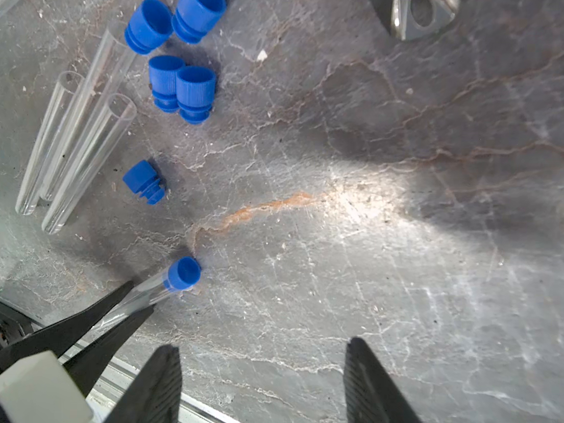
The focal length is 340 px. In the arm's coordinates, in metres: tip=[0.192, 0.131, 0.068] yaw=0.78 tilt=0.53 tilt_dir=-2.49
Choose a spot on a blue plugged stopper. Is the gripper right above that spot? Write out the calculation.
Blue plugged stopper: pixel (148, 30)
Spot straight below the gripper: (335, 252)
Offset right in the picture ~ -0.079 m
Offset up in the picture ~ 0.081 m
Picture right, in the arm's axes = (cos(yaw), sin(yaw)) = (cos(0.78), sin(0.78)) = (0.711, 0.703)
Picture up, in the arm's axes = (-sin(yaw), cos(yaw)) = (-0.703, 0.711)
Move = offset right * picture right + offset up * picture up = -0.079 * (0.711, 0.703) + 0.081 * (-0.703, 0.711) = (-0.113, 0.002) m
Goal = tip + move = (0.192, 0.131) + (-0.113, 0.002) = (0.079, 0.133) m
Distance to move = sqrt((-0.113)**2 + 0.002**2) = 0.113 m
Lined up (within 0.02 m)? 0.113 >= 0.02, so no
